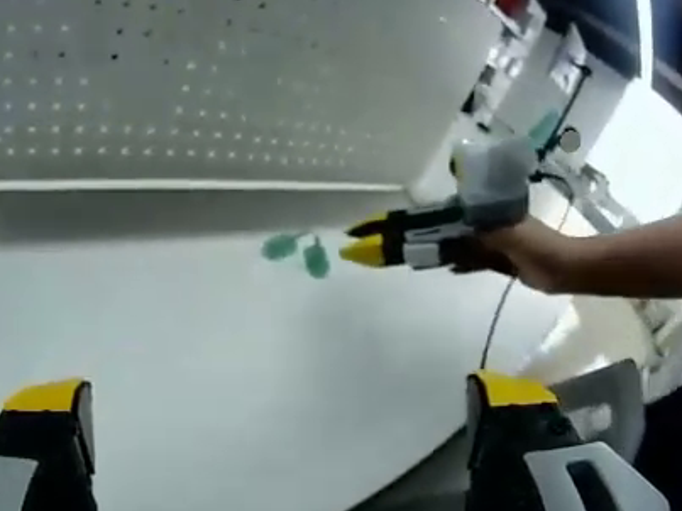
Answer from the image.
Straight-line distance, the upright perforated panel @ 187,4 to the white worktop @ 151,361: 307 mm.
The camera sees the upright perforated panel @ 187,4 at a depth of 239 mm.
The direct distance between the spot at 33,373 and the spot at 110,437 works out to 75 mm.
